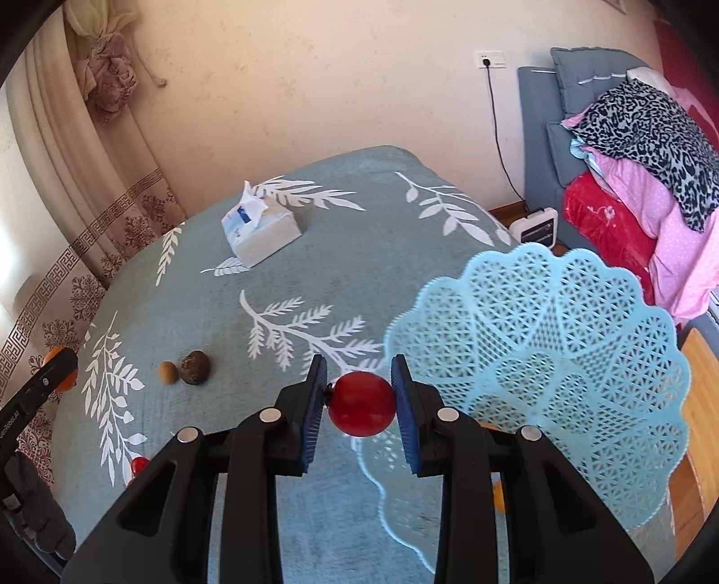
### What distance separates the point at column 238, row 388 from the camera?
241 millimetres.

### closer one? the point at column 260, row 103 / the point at column 449, row 242
The point at column 449, row 242.

### What distance separates the point at column 304, row 451 from the point at column 222, row 263?
393 millimetres.

